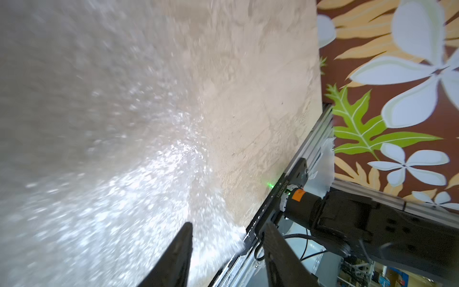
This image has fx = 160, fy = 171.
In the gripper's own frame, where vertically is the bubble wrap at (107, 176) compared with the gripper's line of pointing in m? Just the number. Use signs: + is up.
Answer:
+0.005
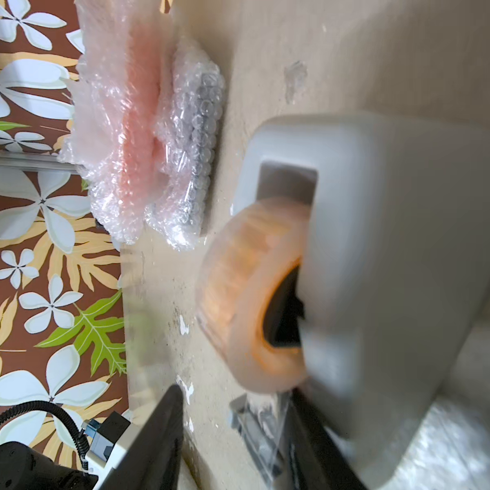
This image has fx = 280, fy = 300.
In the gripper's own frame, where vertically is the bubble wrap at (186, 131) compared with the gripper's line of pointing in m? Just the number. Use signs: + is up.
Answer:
+0.067
